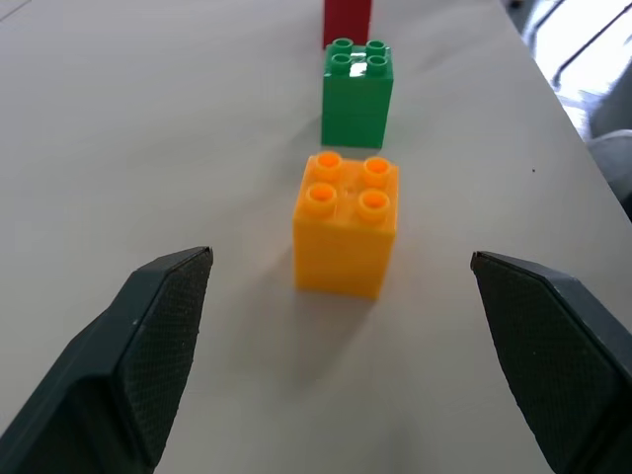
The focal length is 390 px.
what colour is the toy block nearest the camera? Orange
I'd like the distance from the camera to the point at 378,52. 209 millimeters
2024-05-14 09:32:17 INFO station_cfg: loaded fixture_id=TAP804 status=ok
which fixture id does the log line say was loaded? The loaded fixture id is TAP804.
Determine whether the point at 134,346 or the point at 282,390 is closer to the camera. the point at 134,346
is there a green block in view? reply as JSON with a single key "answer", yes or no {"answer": "yes"}
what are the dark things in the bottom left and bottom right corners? Gripper fingers
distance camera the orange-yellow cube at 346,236 138 millimeters
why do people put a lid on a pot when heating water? A lid keeps the heat and steam in, so the water boils faster.
